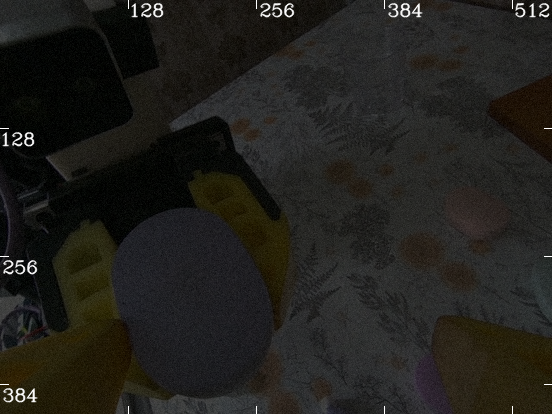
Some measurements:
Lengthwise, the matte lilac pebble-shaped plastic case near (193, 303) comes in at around 6 centimetres.
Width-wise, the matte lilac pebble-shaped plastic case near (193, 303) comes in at 4 centimetres.
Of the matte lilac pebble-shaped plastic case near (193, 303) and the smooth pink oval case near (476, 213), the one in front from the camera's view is the matte lilac pebble-shaped plastic case.
